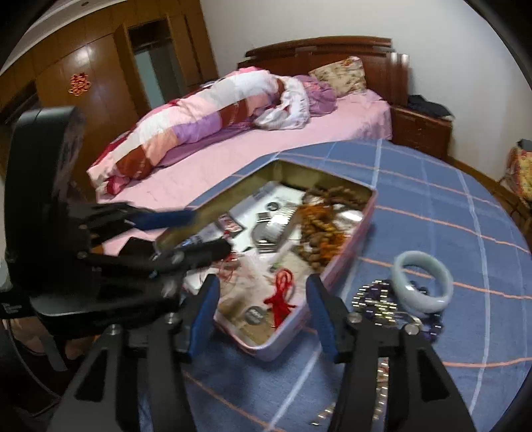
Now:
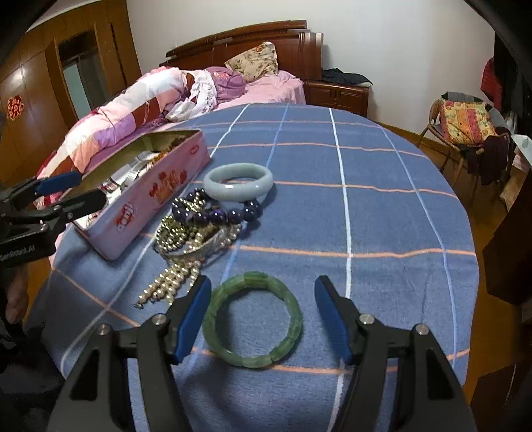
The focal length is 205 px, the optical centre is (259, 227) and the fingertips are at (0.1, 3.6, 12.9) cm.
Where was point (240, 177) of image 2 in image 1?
[413, 266]
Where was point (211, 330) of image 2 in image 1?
out of view
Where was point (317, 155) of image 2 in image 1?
[467, 244]
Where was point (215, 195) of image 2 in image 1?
[407, 300]
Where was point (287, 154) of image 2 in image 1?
[444, 238]
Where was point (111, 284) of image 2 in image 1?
[269, 395]
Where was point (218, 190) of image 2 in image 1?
[411, 294]
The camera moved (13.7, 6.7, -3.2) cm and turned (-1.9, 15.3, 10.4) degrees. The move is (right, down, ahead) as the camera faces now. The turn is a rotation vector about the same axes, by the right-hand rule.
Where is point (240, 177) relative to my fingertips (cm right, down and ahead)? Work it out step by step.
Same point in image 1: (413, 266)
Lens distortion: too large to triangulate
Depth: about 23.5 cm
Right of the camera: about -2.2 cm
Down from the camera: about -5.9 cm
From the fingertips = (right, down, depth) - fingertips = (-2.2, -5.9, 23.5) - (0.1, 3.6, 12.9) = (-2.3, -9.5, 10.6) cm
Would the fingertips close on that exact spot? no
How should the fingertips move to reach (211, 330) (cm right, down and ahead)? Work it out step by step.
Same point in image 1: out of view, so can't triangulate
Depth: about 11.6 cm
Right of the camera: about -3.0 cm
Down from the camera: about 6.6 cm
From the fingertips = (right, down, depth) - fingertips = (-3.0, 6.6, 11.6) - (0.1, 3.6, 12.9) = (-3.1, 3.0, -1.3) cm
Would the fingertips close on that exact spot? no
